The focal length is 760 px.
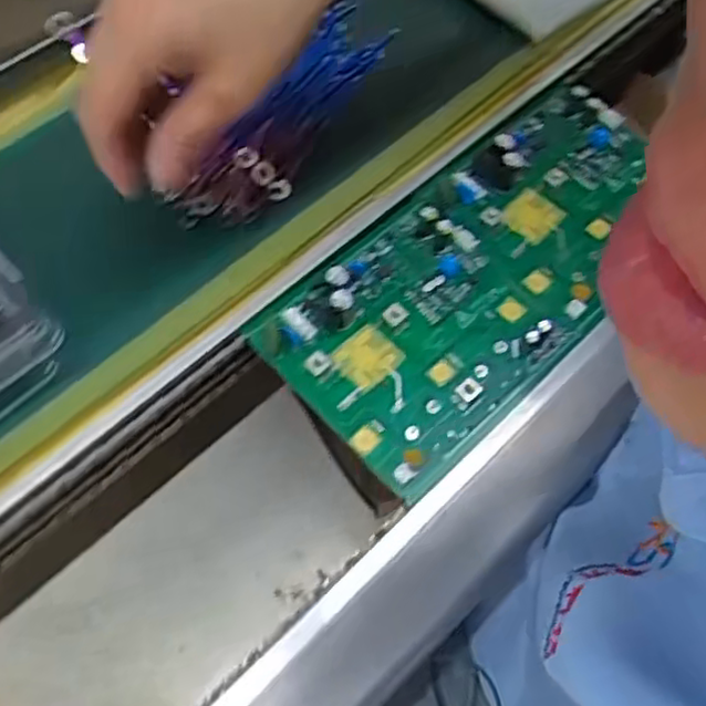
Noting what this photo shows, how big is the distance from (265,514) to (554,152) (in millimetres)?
277

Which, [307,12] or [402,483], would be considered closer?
[307,12]

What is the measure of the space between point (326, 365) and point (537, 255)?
13.7 centimetres

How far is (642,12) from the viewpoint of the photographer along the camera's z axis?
19.86 inches

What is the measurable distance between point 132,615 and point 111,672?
0.030 metres

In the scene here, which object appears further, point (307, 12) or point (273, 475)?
point (273, 475)

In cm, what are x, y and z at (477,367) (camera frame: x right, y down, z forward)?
(6.4, 0.8, 38.8)

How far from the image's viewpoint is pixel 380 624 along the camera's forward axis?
1.059ft

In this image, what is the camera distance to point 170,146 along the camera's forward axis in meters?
0.310

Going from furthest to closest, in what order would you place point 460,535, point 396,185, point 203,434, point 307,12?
1. point 203,434
2. point 396,185
3. point 460,535
4. point 307,12

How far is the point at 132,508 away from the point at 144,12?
0.938ft

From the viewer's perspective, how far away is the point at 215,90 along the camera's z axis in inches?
11.66

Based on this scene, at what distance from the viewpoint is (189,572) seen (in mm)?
441

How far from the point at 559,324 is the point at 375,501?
0.141 metres

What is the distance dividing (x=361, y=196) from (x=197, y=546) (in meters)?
0.225

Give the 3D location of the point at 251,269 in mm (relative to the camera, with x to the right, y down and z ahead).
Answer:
(-52, -43, 389)

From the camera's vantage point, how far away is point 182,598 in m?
0.434

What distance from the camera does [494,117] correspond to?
1.489 ft

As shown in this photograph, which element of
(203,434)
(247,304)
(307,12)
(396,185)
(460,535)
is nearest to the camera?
(307,12)

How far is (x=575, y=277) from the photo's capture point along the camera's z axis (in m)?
0.413

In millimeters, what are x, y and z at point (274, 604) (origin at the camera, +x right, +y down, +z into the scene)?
(-45, 145, 435)

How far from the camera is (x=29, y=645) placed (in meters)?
0.408

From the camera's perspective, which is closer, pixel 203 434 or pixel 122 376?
pixel 122 376
